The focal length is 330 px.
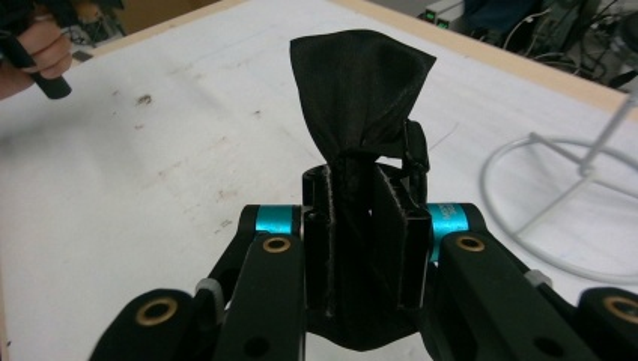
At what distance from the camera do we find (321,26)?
0.491 metres

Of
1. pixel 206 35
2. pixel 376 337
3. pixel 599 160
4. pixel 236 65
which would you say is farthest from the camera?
pixel 206 35

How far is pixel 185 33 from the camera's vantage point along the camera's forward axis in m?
0.523

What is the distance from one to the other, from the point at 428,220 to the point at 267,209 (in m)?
0.039

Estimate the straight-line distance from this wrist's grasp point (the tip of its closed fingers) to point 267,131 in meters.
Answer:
0.245

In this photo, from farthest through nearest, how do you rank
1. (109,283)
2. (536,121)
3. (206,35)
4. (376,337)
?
(206,35) → (536,121) → (109,283) → (376,337)

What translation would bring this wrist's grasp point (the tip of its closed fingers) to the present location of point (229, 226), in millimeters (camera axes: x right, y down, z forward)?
(-82, 32, 155)

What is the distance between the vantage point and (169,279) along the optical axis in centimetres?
24.2

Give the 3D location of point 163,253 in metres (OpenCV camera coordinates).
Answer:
(-0.123, 0.058, 0.257)

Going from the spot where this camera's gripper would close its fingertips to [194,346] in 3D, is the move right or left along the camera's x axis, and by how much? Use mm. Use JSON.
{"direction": "left", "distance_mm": 29}

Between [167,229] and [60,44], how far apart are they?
0.662 ft

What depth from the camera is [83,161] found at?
0.340 meters

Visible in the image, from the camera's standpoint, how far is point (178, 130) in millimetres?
359

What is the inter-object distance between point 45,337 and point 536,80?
0.503 m

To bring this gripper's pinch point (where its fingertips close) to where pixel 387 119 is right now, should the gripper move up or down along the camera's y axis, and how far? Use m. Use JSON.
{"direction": "up", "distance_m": 0.023}

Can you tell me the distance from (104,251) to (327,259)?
0.853 ft

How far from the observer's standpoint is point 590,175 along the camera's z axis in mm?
256

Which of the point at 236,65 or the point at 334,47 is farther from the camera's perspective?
the point at 236,65

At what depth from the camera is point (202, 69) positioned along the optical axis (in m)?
0.441

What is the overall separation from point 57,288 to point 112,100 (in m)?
0.258

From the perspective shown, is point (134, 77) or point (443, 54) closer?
point (443, 54)

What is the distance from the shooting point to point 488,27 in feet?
4.692

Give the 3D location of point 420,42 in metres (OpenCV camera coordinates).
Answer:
(0.133, -0.181, 0.430)

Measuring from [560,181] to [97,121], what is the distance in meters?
0.482

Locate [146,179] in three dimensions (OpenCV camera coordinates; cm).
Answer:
(-16.6, 0.0, 31.3)

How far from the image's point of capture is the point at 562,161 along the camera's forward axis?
0.910 feet

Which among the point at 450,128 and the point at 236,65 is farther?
the point at 236,65
